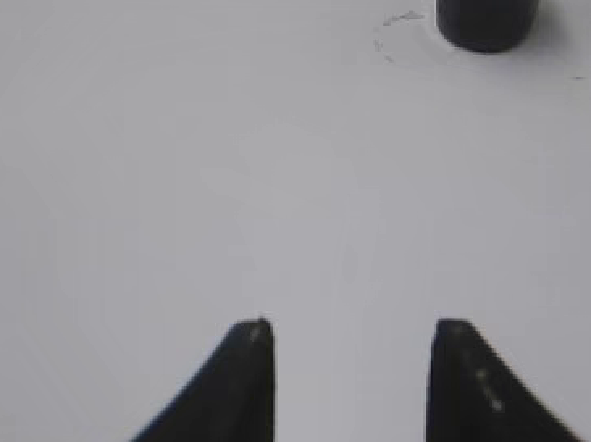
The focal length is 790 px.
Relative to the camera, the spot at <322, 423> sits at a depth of 32.9 centimetres.
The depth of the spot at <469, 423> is 9.2 centimetres.
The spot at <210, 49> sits 46.2 centimetres from the camera.
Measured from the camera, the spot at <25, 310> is 36.7 centimetres away.
